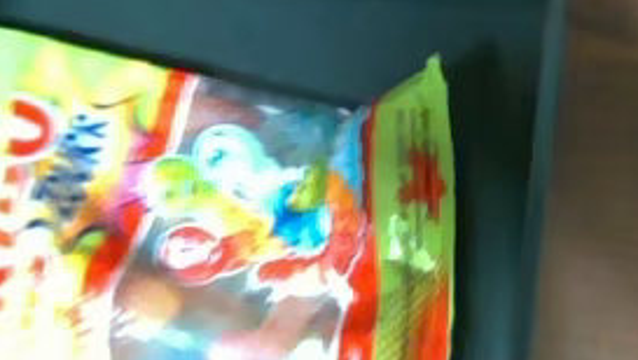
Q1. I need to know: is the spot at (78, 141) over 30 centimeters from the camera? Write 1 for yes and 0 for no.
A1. 0

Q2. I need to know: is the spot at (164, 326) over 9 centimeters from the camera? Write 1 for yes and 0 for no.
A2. 1

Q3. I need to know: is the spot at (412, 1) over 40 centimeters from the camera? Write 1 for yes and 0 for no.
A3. 0

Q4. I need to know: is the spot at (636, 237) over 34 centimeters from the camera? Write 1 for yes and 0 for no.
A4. 0

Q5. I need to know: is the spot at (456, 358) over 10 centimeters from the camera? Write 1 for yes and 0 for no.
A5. 1

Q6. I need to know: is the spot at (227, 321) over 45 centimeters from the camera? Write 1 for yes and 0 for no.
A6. 0

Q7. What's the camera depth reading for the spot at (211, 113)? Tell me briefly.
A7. Roughly 21.8 centimeters from the viewpoint.

